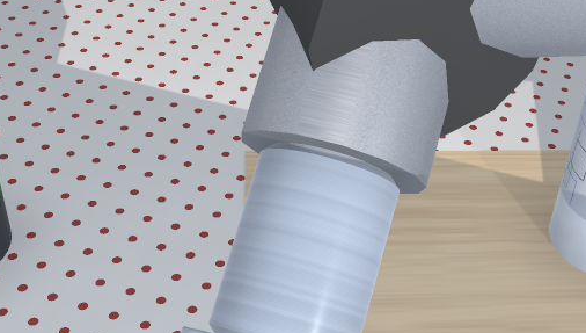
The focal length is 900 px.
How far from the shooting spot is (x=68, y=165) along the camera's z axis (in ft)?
2.15

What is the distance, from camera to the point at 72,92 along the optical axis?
2.372 ft

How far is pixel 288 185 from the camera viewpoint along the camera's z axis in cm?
27.0

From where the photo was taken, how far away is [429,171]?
0.28 metres

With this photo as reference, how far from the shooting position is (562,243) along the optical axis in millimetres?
589

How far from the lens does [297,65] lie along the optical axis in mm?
273

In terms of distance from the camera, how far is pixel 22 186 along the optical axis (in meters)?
0.64

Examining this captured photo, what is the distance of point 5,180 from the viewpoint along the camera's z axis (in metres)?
0.64

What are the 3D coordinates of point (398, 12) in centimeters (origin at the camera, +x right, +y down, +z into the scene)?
(3.1, -4.5, 26.3)

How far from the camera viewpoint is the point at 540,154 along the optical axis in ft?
2.22
